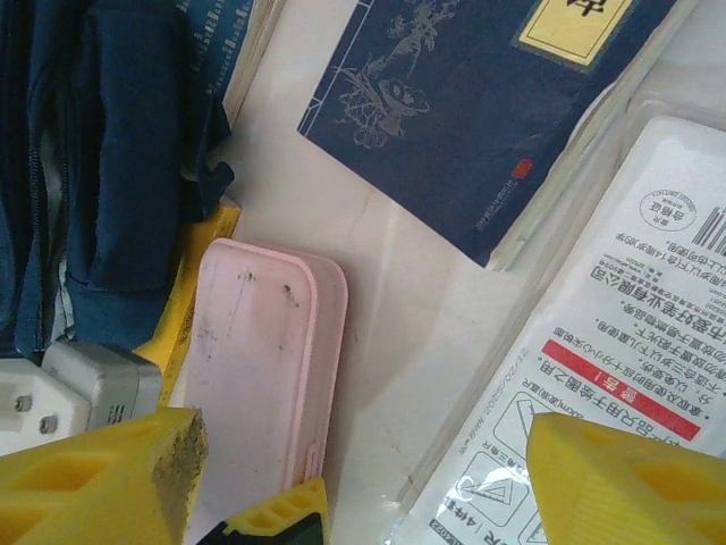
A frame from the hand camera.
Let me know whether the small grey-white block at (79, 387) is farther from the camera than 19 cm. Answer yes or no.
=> no
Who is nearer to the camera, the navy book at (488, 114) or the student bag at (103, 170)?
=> Pretty sure it's the navy book.
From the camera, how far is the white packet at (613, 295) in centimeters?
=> Estimated at 16.3 cm.
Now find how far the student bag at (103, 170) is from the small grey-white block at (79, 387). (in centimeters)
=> Best guess: 11.1 cm.
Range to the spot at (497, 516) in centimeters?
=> It's 18.5 cm away.
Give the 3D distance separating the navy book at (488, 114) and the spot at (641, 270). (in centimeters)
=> Straight line: 8.2 cm.
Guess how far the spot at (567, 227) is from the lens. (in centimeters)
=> 17.4 cm, roughly.
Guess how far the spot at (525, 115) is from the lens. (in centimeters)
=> It's roughly 16.8 cm from the lens.
